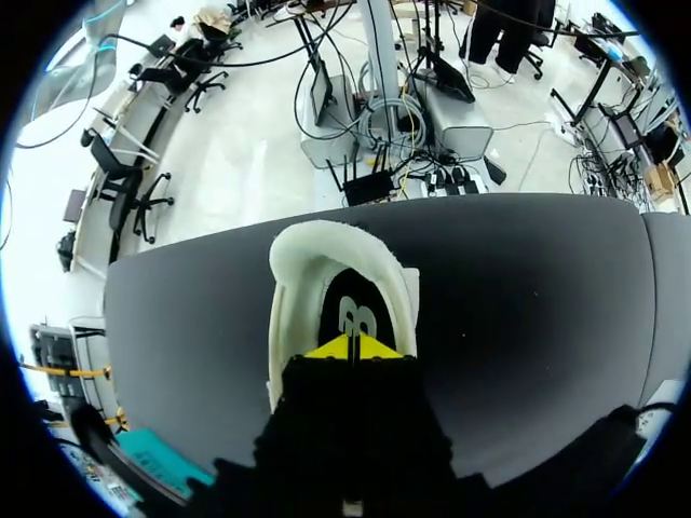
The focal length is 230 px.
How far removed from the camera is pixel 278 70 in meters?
1.567

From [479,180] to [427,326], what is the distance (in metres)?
0.863

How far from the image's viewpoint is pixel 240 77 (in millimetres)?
1706

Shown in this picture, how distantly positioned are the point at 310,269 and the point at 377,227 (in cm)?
10.3

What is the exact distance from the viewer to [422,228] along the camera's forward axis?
196 millimetres

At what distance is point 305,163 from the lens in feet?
3.813

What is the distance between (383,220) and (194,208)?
1.636 meters

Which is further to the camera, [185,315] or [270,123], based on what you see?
[270,123]

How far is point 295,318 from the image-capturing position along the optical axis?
0.126 m

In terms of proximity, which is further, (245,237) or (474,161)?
(474,161)

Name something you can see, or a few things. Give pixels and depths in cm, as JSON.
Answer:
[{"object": "shoe", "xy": [288, 313], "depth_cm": 12.2}, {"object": "black insole", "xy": [356, 308], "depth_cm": 14.2}]

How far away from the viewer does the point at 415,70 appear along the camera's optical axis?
70.2cm

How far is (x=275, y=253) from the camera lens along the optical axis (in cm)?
10.0

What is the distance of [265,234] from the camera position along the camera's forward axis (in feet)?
0.760

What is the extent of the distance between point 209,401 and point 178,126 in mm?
2992

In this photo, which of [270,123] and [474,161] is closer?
[474,161]

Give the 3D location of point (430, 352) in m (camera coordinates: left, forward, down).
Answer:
(-0.067, 0.170, 0.083)

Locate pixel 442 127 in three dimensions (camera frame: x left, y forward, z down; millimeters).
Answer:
(-339, 701, -466)
